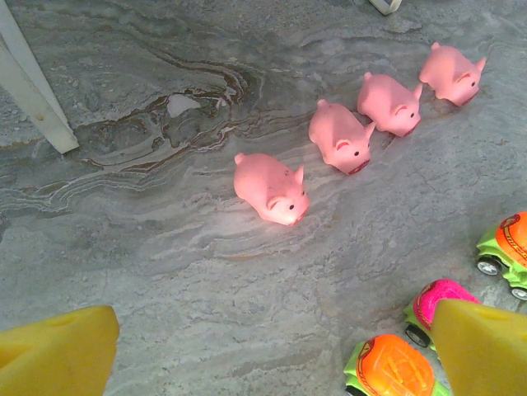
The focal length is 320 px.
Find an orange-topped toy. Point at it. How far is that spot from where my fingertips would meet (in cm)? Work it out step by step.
Where the fingertips would meet: pixel (272, 320), depth ≈ 9.3 cm
Orange-topped toy: pixel (384, 366), depth ≈ 13.6 cm
Forward = object depth - fingertip depth = 13.6 - 9.3 = 4.3 cm
Right of the fingertips ≈ 4.8 cm
Down from the fingertips ≈ 3.6 cm
Straight-line distance = √(forward² + right² + down²) = √(4.3² + 4.8² + 3.6²) = 7.4 cm
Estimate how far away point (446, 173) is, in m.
0.225
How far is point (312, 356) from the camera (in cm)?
16.7
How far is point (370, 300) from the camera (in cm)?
18.3
